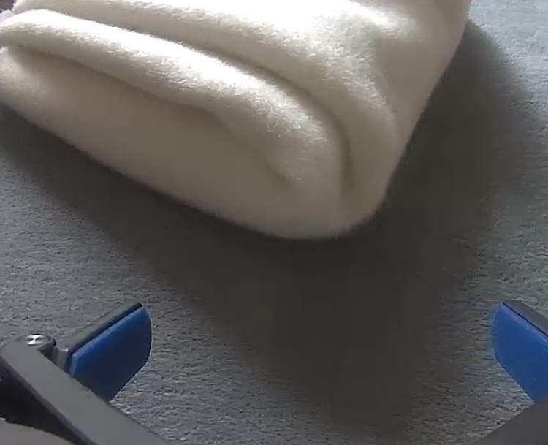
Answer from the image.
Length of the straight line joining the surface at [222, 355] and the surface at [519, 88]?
27.3cm
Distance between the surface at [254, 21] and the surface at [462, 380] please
19.9cm
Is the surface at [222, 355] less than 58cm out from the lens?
yes
